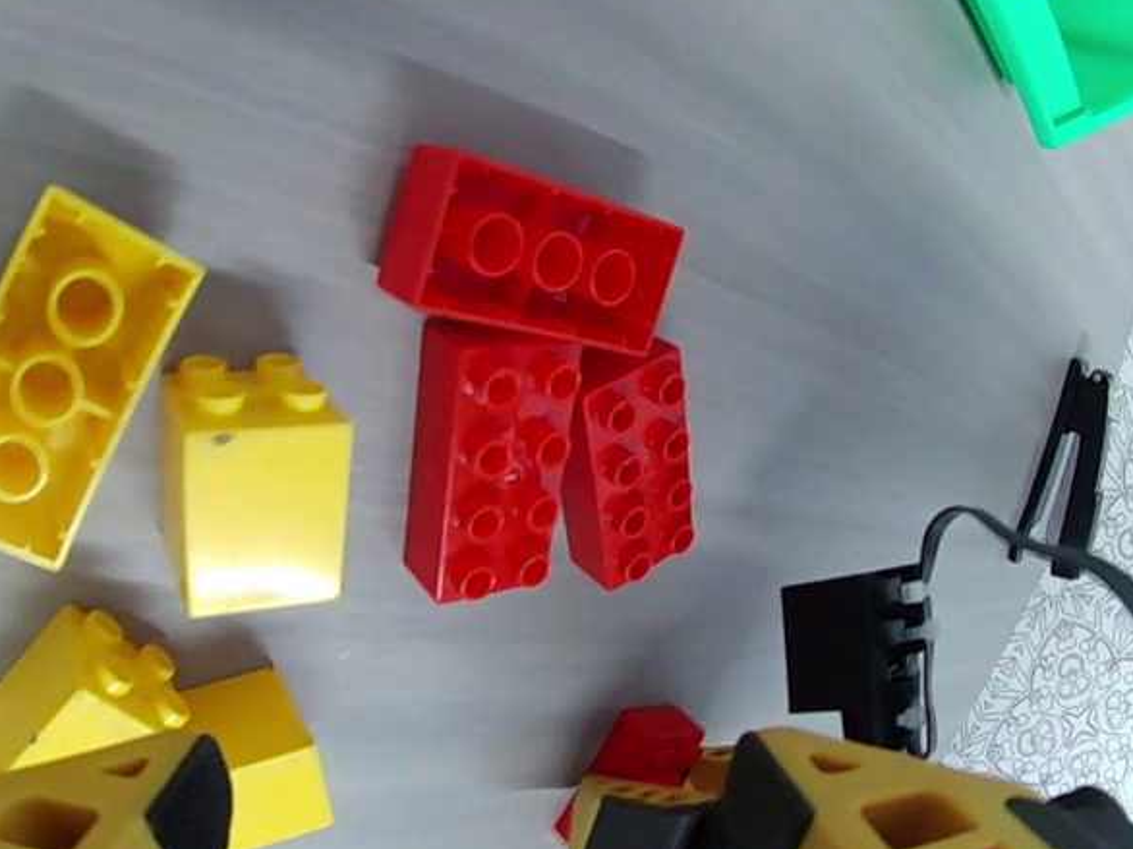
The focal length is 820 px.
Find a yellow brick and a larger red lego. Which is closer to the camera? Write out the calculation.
Yellow brick: at (258, 441), depth ≈ 13.9 cm
Larger red lego: at (488, 242), depth ≈ 16.6 cm
Depths: 13.9 < 16.6
Closer: yellow brick
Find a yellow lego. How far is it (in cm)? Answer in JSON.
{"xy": [91, 298], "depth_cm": 13.1}
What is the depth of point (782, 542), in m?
0.290
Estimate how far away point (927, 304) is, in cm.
29.5
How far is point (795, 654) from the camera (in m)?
0.222
